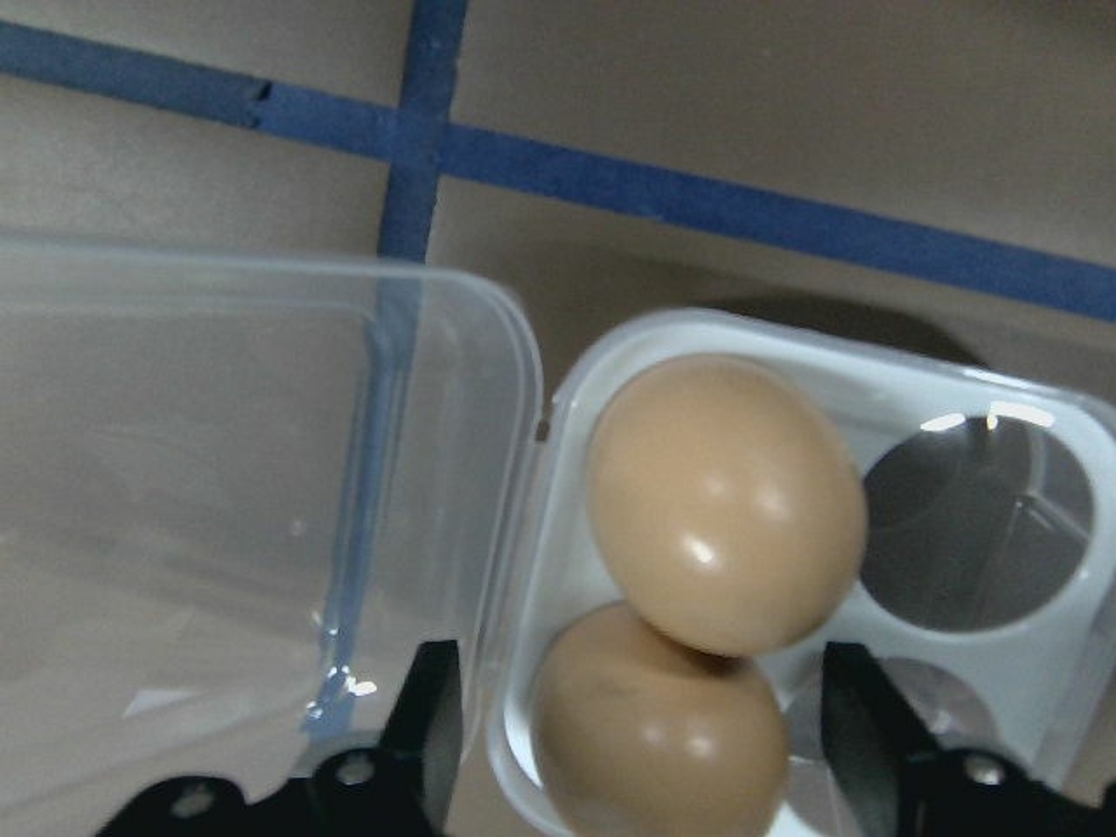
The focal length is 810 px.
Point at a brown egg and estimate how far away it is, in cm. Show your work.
Pixel: (729, 515)
Edges: (669, 362), (782, 645)
Span in pixels = √((782 − 669)² + (645 − 362)²) = 305 px
Physical span ≈ 4.6 cm
Distance from the camera = focal length × physical span / span in pixels = 810 × 4.6 / 305 = 12.2 cm
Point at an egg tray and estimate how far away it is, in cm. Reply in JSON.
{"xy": [1017, 684], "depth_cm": 14.7}
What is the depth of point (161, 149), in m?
0.164
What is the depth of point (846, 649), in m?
0.141
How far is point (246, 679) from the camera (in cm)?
18.9
